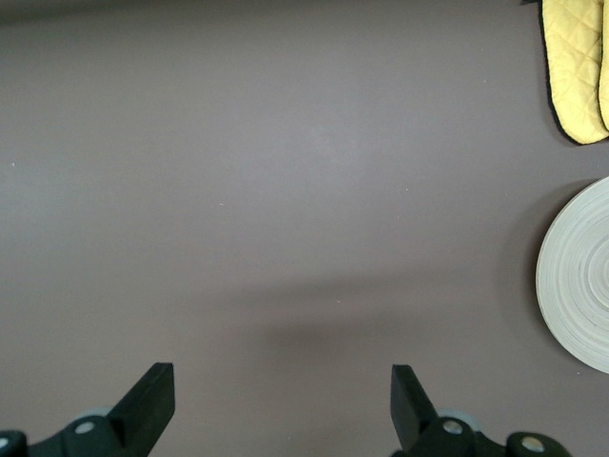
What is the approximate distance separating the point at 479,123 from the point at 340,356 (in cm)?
40.3

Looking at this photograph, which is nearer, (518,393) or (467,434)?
(467,434)

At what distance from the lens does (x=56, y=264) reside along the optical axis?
0.58 m

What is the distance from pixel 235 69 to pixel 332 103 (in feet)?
0.50

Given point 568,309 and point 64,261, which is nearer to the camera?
point 568,309

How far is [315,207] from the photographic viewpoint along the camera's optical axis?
55.1 cm

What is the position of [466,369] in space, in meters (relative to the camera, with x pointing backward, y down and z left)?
(-0.559, 0.209, -0.243)

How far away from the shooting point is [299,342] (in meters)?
0.57

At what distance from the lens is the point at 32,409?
0.60 metres

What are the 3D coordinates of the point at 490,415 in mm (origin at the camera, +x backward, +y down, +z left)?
(-563, 281, -282)

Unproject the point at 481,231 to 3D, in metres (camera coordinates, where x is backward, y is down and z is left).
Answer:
(-0.544, -0.001, -0.257)

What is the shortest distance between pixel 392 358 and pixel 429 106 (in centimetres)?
38.1

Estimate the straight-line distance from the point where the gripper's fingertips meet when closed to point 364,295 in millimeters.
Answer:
406

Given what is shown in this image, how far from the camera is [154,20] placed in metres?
0.55

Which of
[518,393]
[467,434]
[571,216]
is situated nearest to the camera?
[467,434]

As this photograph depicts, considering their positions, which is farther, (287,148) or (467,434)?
(287,148)

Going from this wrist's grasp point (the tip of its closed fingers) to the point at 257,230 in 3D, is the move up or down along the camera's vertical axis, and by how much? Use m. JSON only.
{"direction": "up", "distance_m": 0.065}

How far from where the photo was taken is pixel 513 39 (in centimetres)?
52.1

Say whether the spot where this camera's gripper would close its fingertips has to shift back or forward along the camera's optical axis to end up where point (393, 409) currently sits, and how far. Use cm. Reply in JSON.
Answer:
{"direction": "back", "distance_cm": 2.1}

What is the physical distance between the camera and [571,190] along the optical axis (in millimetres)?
534

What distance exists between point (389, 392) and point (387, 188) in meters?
0.31

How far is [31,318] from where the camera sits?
0.59m

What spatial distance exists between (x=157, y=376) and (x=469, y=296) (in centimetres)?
51.3

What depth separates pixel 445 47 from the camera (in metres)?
0.53

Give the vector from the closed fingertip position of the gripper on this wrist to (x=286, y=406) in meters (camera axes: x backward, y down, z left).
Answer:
(-0.412, 0.210, 0.022)

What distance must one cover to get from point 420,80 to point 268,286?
37.6cm

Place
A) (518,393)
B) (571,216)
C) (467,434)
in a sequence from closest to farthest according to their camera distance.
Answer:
1. (467,434)
2. (571,216)
3. (518,393)
